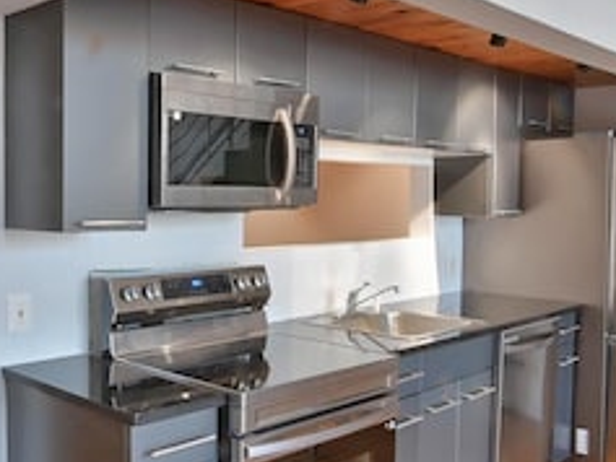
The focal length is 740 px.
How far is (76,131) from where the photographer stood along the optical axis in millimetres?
2064

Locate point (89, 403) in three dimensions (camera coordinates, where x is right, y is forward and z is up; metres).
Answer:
(-0.59, 1.92, -0.47)

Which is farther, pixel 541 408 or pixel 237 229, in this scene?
pixel 541 408

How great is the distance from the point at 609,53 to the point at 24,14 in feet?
7.52

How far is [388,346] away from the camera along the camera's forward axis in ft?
9.24

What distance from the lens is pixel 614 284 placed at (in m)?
4.06

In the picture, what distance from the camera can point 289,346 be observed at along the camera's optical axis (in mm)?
2749

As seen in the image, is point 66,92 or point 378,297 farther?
point 378,297

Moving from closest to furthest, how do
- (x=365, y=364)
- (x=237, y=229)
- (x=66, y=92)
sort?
(x=66, y=92), (x=365, y=364), (x=237, y=229)

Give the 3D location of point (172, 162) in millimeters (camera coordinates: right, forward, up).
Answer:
(-438, 2325, 219)

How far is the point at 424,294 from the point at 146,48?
7.94 ft

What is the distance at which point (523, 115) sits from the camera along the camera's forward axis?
4.32 meters

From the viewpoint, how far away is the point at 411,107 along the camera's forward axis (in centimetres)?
350

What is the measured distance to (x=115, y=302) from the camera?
7.97 feet

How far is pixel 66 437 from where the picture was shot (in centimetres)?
202

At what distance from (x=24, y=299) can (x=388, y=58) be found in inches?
74.8

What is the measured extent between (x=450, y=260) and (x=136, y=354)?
94.2 inches

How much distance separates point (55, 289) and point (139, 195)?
1.46 ft

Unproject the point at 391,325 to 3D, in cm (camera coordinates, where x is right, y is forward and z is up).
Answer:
(35, 363, -44)

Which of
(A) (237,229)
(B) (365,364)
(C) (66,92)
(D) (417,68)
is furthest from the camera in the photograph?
(D) (417,68)

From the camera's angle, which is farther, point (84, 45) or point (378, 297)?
point (378, 297)

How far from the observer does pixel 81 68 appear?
2064mm

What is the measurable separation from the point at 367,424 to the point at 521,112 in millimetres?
2406
